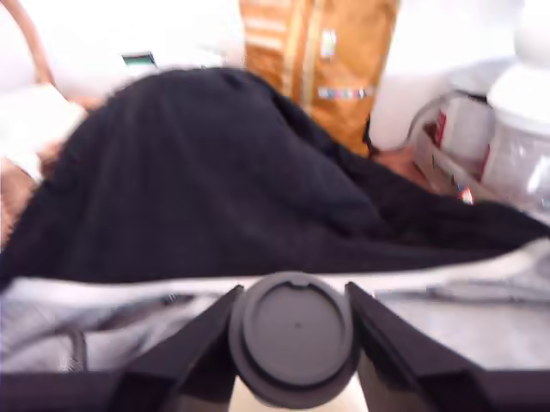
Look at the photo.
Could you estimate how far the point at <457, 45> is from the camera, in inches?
It's 18.3 inches away.
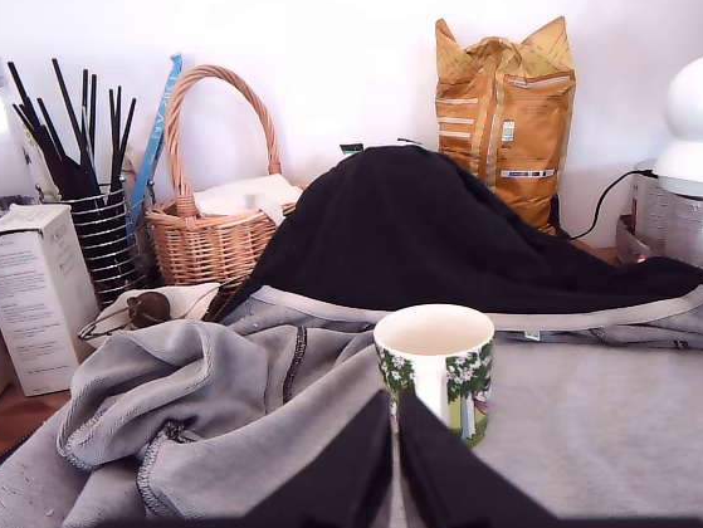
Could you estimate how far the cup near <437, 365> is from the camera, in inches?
It's 13.6 inches away.
